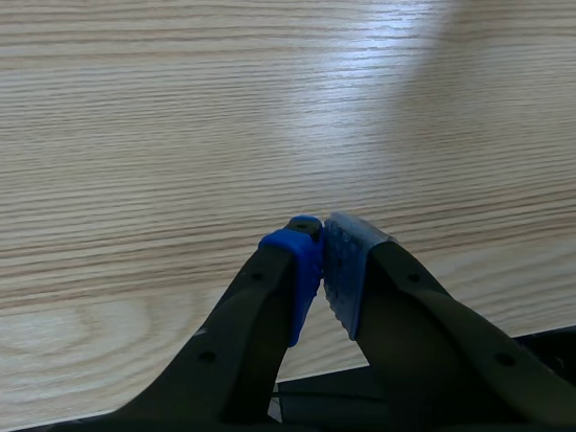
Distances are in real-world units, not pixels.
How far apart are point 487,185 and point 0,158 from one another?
0.180 meters

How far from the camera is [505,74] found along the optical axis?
0.174 metres

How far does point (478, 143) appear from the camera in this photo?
167 millimetres

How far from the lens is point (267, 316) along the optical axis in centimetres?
8.3

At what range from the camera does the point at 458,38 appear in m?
0.174

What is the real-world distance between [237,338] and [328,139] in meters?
0.103

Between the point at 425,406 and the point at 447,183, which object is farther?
the point at 447,183

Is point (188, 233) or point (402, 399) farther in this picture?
point (188, 233)

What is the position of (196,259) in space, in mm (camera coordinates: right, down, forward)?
(-32, 15, 143)

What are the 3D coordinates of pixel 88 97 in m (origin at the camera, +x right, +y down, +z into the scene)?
(-0.072, -0.043, 0.147)

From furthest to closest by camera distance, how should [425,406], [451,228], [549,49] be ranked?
1. [549,49]
2. [451,228]
3. [425,406]

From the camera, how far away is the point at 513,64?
17.6 cm

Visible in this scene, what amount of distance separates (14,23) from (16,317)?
0.342 ft

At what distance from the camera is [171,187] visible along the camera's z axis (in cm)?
14.6

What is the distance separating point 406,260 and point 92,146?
0.373 ft

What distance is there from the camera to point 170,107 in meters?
0.151

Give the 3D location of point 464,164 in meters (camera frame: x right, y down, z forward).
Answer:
(0.071, -0.021, 0.164)

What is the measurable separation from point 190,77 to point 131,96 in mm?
23

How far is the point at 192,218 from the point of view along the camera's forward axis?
14.5 cm

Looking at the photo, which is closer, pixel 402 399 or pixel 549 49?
pixel 402 399

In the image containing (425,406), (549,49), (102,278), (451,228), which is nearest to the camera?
(425,406)

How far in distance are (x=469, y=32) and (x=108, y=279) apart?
0.176 metres

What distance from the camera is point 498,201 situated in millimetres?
164
